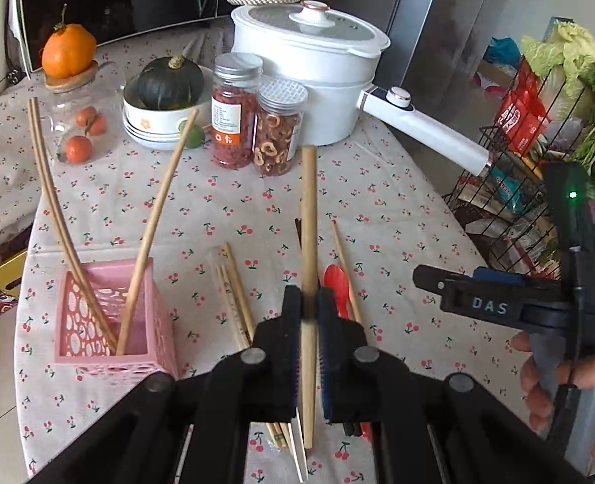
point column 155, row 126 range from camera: 34.7 cm
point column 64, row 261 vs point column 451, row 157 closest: point column 64, row 261
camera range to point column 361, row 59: 33.0 cm
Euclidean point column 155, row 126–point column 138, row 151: 6.5 cm
